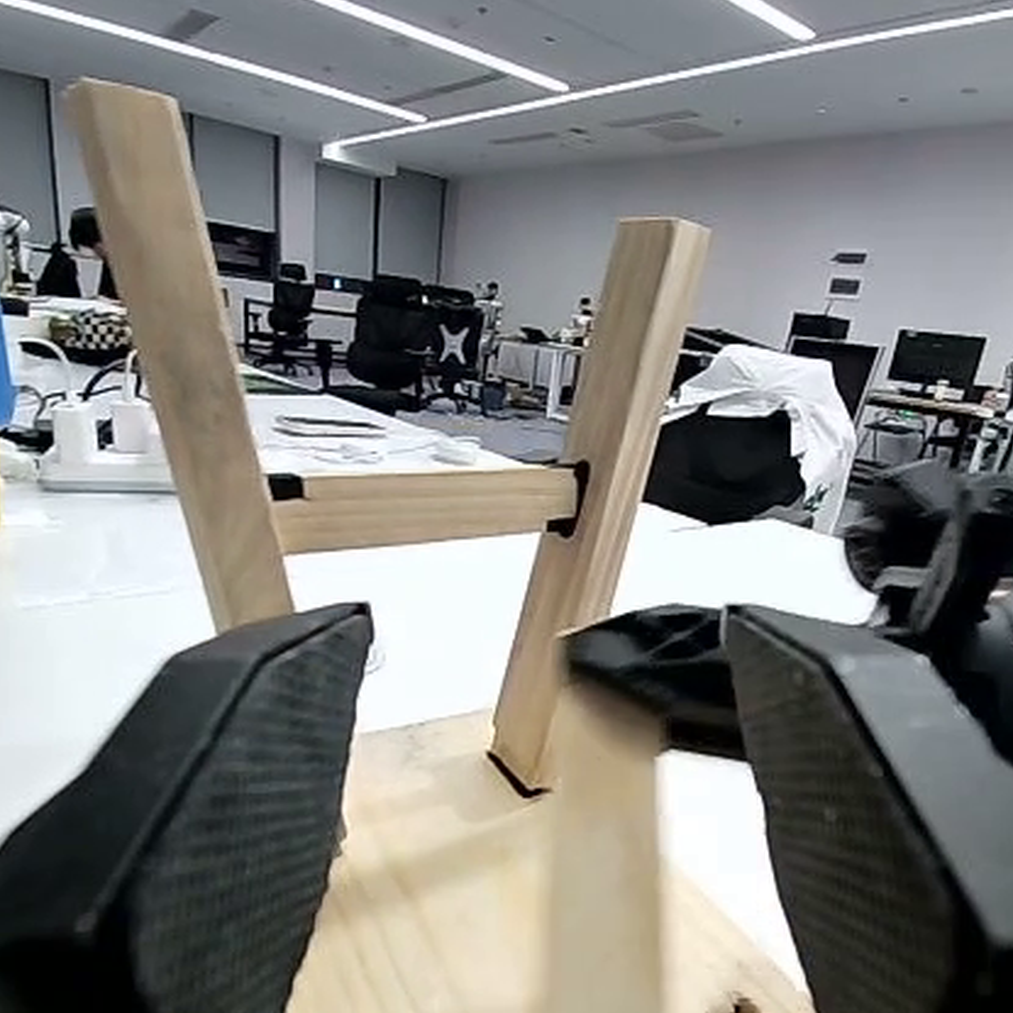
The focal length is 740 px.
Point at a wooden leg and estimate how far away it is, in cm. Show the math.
Location: (660, 255)
Endpoints: (522, 787), (667, 221)
Span in pixels = √((667 - 522)² + (787 - 221)²) = 584 px
Actual span ≈ 21.6 cm
Distance = focal length × actual span / span in pixels = 740 × 21.6 / 584 = 27.4 cm
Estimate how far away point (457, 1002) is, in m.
0.198
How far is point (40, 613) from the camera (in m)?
0.443
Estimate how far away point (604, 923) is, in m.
0.229
